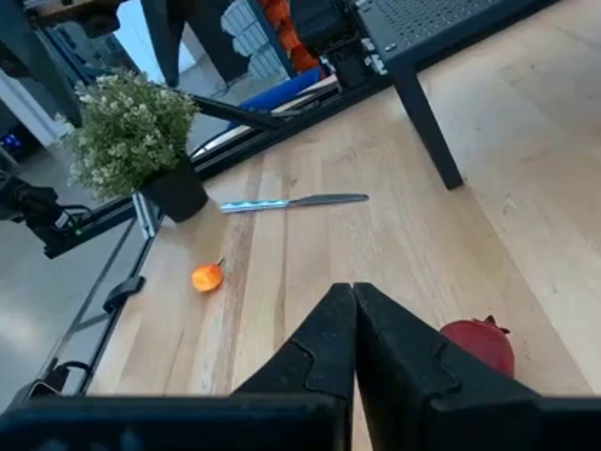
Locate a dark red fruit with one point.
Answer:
(478, 347)

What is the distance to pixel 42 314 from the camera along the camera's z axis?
2.81 meters

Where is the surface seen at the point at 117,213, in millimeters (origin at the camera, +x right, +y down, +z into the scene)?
(-313, -21, 792)

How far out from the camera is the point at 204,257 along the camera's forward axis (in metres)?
0.56

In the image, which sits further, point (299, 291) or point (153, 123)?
point (153, 123)

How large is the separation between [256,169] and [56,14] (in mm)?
429

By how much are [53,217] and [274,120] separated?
1.453 ft

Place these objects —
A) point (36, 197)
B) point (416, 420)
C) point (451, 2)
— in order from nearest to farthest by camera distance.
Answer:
1. point (416, 420)
2. point (451, 2)
3. point (36, 197)

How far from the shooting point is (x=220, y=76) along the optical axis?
14.533 feet

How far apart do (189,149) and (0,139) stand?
16.290 ft

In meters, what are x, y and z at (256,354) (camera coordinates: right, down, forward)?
(-0.037, 0.107, 0.383)

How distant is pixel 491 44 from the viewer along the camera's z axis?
24.10 inches

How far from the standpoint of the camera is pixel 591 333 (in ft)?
0.84

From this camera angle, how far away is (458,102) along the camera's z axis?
535mm

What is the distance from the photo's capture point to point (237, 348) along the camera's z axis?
401 mm

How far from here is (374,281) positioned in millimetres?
379

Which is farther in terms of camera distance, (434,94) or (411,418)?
(434,94)

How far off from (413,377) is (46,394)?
1.512 feet
